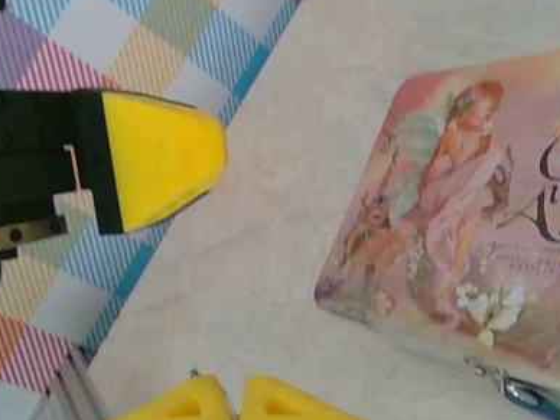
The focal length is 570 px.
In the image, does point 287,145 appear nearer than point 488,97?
No

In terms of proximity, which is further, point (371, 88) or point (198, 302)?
point (198, 302)

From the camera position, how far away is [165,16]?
0.773m

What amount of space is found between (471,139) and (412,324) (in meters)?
0.115

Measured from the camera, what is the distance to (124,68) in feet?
2.483

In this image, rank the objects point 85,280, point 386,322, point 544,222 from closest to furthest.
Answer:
point 544,222 → point 386,322 → point 85,280

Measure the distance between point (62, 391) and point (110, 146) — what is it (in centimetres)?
64.2

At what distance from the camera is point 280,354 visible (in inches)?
19.66

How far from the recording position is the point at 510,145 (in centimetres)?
32.4

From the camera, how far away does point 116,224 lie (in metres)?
0.225

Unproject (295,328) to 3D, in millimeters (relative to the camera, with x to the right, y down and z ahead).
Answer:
(12, 103, 502)

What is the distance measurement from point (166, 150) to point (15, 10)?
58.0 centimetres

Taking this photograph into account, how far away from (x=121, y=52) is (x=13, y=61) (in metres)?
0.142

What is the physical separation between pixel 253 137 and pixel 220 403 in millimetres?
640

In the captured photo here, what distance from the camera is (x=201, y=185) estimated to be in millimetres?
213

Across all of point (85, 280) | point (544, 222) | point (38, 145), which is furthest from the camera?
point (85, 280)

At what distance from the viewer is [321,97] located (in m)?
0.643

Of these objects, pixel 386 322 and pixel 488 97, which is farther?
pixel 488 97

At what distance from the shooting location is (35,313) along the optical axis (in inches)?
30.09

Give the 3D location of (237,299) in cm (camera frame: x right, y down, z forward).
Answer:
(-4.4, 9.1, 57.8)

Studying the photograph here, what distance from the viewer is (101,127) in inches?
8.76

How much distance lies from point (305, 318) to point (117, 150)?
1.032ft

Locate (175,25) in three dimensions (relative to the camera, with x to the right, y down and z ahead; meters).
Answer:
(-0.148, -0.261, 0.783)
